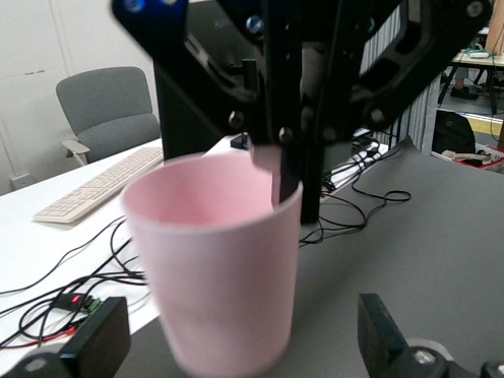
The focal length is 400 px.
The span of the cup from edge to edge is 0.070 m.
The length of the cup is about 0.118 m.
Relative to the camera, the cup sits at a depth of 0.161 m.
